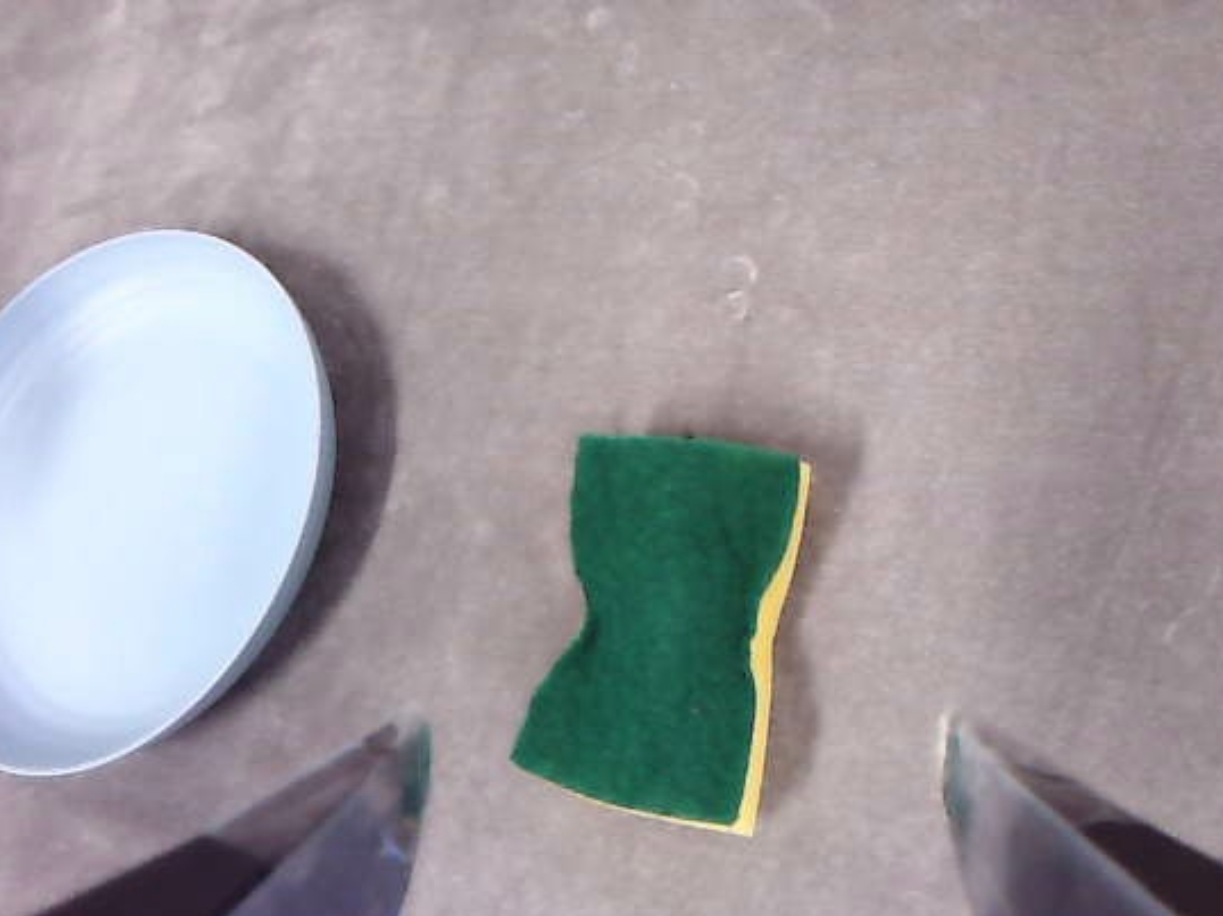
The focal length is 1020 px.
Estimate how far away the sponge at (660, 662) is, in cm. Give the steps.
Physical span ≈ 10.0 cm
Opposite edges: (629, 809), (708, 440)
Apparent span = √((708 − 629)² + (809 − 440)²) = 377 px
Depth = focal length × physical span / apparent span = 1020 × 10.0 / 377 = 27.1 cm
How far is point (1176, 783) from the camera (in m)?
0.253
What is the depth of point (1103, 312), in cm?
28.6
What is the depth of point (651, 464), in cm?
28.0
